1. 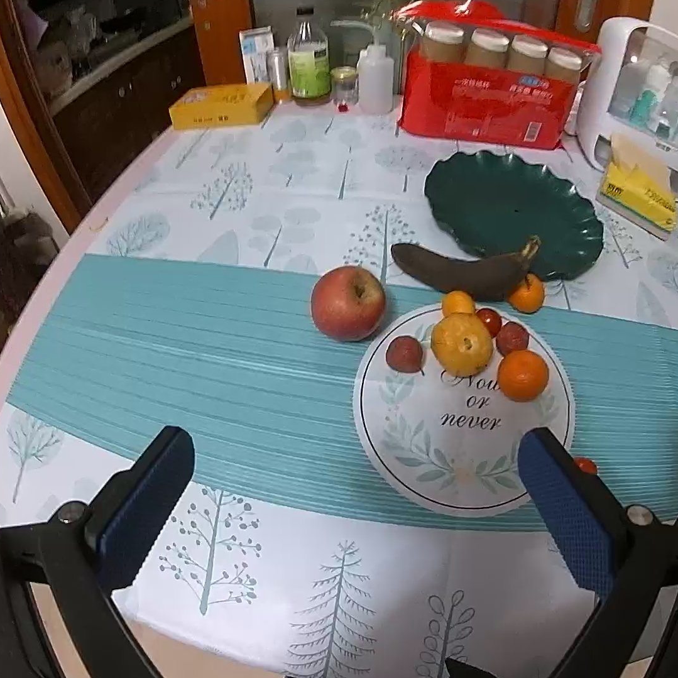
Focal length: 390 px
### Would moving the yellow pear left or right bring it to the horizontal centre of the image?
left

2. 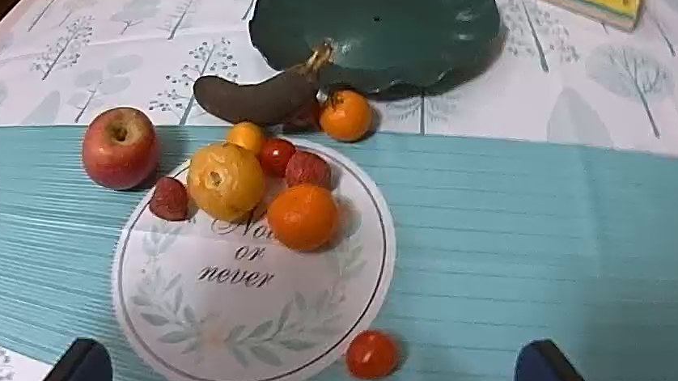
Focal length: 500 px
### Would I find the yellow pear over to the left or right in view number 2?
left

